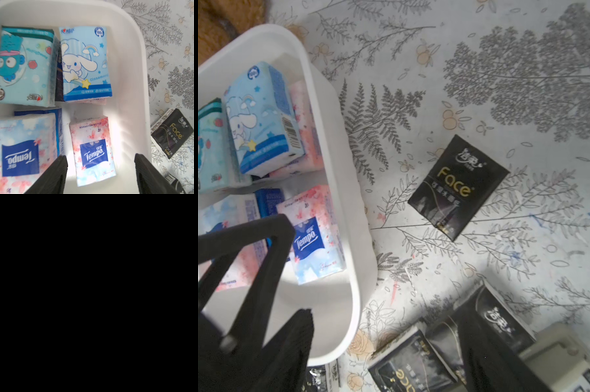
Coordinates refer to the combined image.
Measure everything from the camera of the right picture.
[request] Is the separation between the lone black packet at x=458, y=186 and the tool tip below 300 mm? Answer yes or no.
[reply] yes
